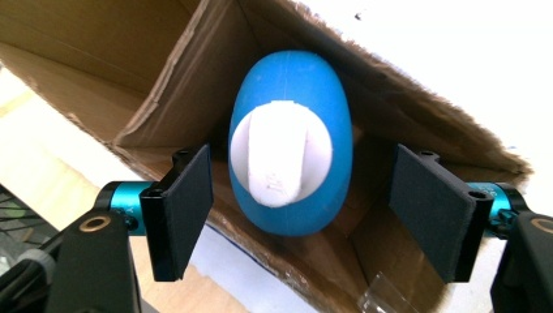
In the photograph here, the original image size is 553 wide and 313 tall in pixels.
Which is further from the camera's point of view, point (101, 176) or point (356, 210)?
point (101, 176)

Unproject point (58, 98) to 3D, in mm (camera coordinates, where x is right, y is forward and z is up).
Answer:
(-108, 139, 28)

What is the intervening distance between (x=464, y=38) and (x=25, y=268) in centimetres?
33.1

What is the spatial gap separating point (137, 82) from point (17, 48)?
0.328 feet

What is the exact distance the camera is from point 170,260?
7.5cm

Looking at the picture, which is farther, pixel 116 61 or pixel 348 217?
pixel 348 217

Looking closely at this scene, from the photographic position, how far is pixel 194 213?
88 millimetres

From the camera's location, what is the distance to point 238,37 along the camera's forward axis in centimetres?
15.5

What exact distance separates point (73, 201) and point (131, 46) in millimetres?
229

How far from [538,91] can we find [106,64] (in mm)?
370

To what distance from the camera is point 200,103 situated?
0.548ft

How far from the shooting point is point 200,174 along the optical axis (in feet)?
0.303

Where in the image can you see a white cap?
[291,148]

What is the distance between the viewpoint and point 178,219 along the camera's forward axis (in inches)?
3.00

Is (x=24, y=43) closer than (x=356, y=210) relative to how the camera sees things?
Yes

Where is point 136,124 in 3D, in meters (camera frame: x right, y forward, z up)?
(-0.063, 0.128, 0.014)

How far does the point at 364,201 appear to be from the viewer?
267mm

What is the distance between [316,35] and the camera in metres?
0.119
